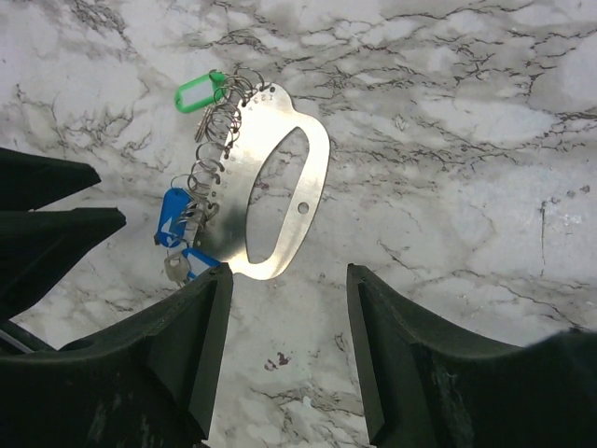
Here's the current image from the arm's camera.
Question: Tell me how wide the green-tagged key at <200, 92> is. Answer in a sentence.
Answer: That'd be about 2.3cm.

Question: Give me the direct distance from the blue-tagged key at <171, 231> to the green-tagged key at <200, 92>. Answer in a sentence.
Answer: It's about 11.1cm.

